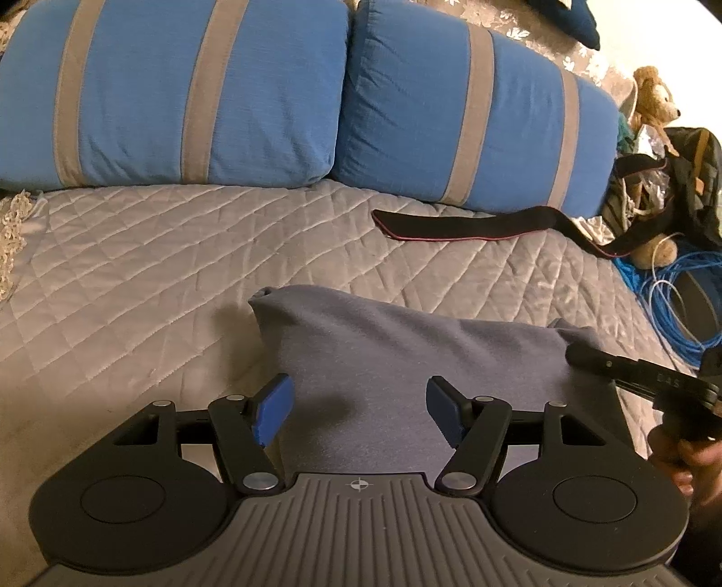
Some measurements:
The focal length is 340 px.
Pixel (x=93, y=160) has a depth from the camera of 322 mm.
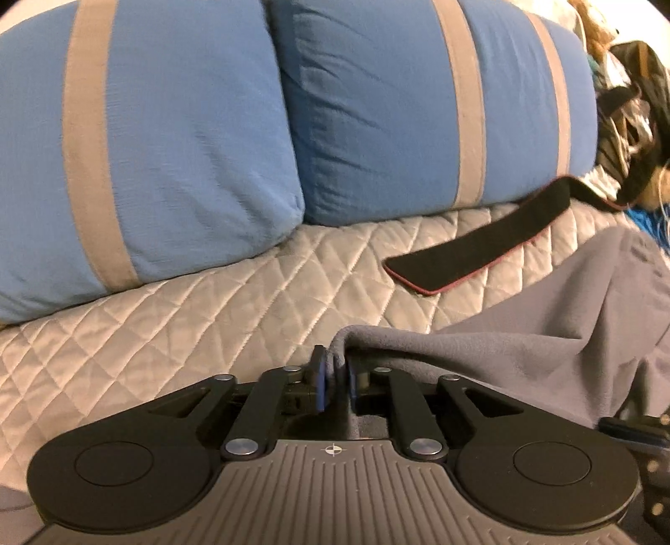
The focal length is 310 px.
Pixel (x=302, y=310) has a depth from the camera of 245 mm.
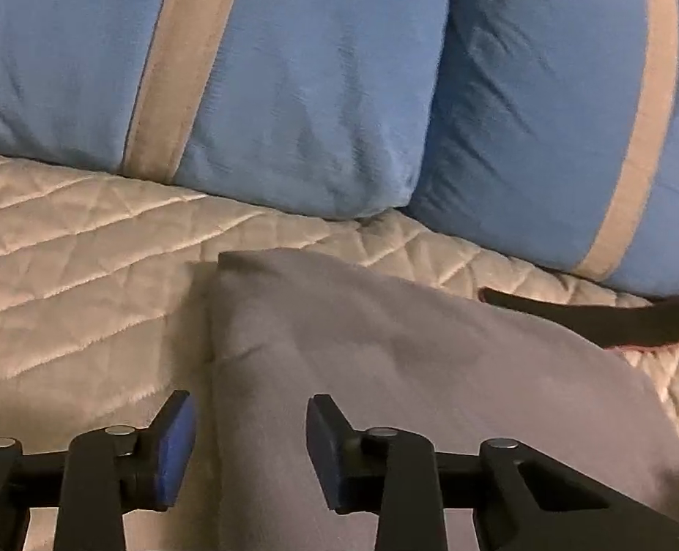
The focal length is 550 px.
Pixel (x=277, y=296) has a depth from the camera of 279 mm.
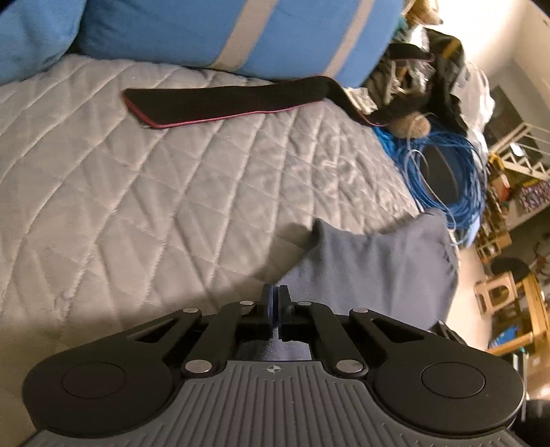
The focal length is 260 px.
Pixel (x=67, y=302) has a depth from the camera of 102 mm.
